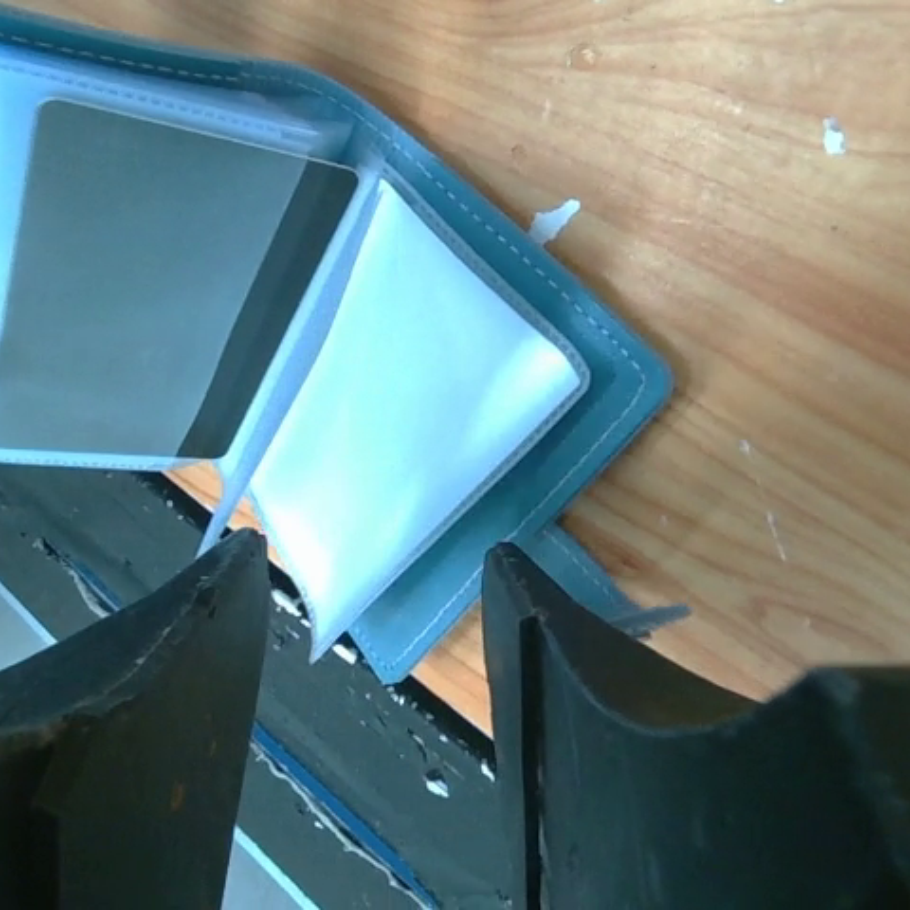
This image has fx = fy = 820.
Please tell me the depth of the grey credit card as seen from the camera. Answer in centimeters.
around 14.1 cm
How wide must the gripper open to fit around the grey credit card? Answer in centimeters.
around 5.2 cm
